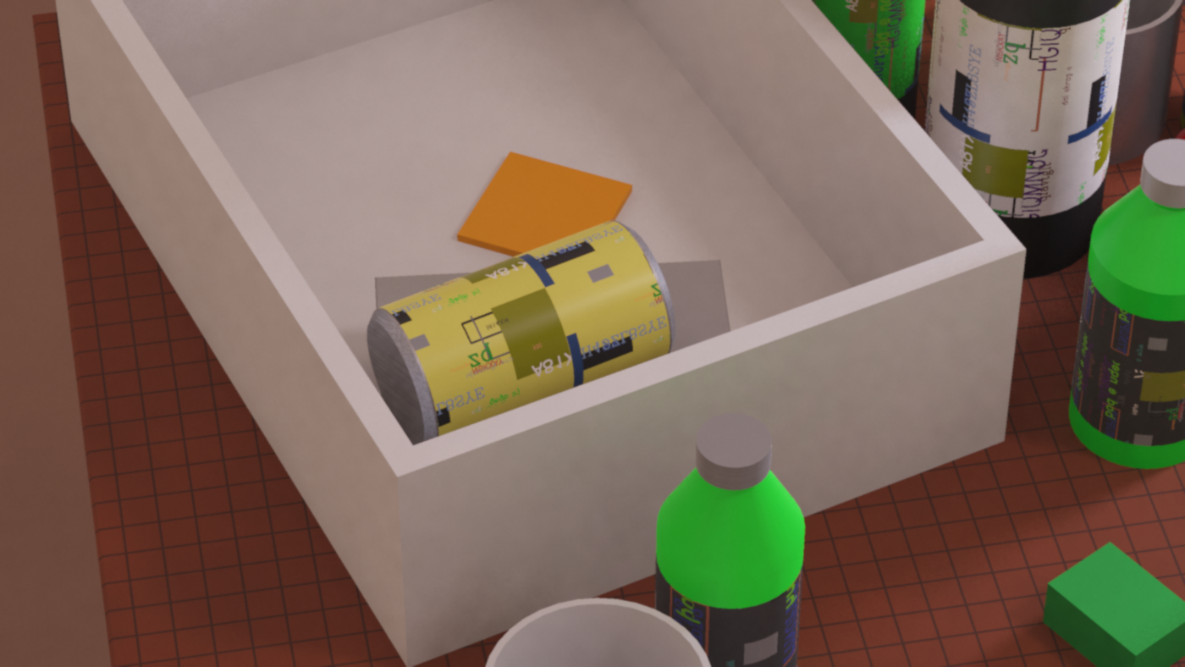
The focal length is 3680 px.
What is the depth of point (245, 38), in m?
1.837
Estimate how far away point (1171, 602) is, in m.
1.576
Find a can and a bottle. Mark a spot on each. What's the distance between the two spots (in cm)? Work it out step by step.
Can: pixel (520, 331), depth ~ 157.3 cm
Bottle: pixel (733, 549), depth ~ 146.1 cm
Gap across the image ~ 12.3 cm
Depth gap = 157.3 - 146.1 = 11.2 cm
Total distance = sqrt(gap across the image**2 + depth gap**2) = sqrt(12.3**2 + 11.2**2) = 16.6 cm
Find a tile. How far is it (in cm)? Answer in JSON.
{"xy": [539, 206], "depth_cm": 178.1}
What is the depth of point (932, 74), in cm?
171.6
